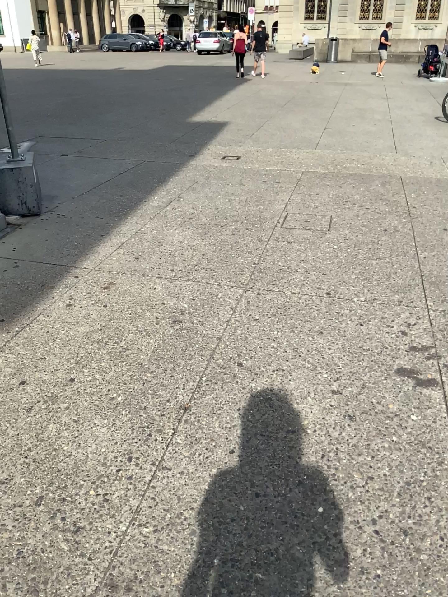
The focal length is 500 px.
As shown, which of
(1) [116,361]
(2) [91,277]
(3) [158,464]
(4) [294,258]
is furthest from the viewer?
(4) [294,258]

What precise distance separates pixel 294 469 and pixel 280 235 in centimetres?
243

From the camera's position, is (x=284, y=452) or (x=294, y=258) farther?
(x=294, y=258)

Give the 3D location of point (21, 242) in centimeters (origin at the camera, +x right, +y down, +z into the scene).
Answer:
(-162, -40, 396)

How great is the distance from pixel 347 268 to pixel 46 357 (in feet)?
6.81

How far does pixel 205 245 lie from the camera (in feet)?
12.7

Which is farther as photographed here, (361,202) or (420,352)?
(361,202)

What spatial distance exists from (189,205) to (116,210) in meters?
0.67

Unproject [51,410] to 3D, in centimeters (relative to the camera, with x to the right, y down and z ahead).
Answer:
(-77, 53, 221)

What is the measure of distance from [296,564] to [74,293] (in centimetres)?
217

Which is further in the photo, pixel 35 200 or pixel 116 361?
pixel 35 200

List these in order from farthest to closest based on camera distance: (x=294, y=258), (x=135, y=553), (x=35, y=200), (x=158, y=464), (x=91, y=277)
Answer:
(x=35, y=200), (x=294, y=258), (x=91, y=277), (x=158, y=464), (x=135, y=553)

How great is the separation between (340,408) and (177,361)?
84 cm

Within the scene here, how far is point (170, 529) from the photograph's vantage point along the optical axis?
5.52 ft

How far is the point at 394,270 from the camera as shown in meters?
3.44

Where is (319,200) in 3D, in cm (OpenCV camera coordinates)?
(93, -88, 478)

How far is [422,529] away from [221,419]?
2.86ft

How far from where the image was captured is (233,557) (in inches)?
62.6

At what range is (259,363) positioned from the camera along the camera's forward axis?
2.51m

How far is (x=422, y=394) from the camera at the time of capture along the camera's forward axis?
89.8 inches

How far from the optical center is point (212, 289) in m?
3.22

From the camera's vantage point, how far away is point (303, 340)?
8.81 ft

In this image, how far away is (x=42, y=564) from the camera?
158 centimetres
